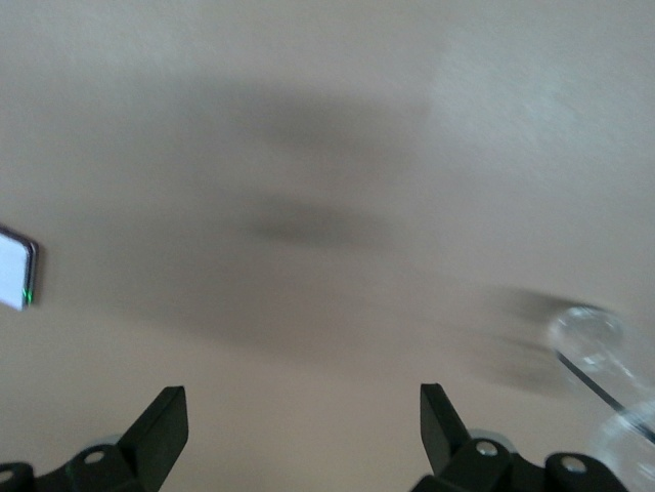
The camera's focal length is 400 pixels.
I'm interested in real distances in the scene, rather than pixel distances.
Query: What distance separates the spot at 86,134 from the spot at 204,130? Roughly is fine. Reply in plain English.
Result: The spot at 86,134 and the spot at 204,130 sit about 13 cm from each other.
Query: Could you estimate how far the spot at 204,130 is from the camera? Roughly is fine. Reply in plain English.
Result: The spot at 204,130 appears at a camera distance of 36 cm.
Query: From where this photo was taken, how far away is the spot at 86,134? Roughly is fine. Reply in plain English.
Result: The range from the camera to the spot at 86,134 is 39 cm.
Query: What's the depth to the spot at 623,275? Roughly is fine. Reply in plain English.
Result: From the lens, the spot at 623,275 is about 33 cm away.
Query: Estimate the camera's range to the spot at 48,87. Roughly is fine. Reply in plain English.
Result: The camera is separated from the spot at 48,87 by 38 cm.
